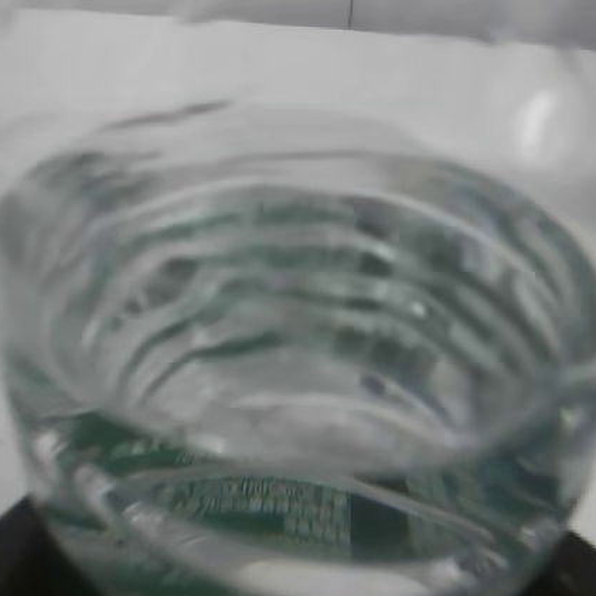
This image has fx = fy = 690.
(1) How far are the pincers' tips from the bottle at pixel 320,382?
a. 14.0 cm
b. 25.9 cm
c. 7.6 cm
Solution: c. 7.6 cm
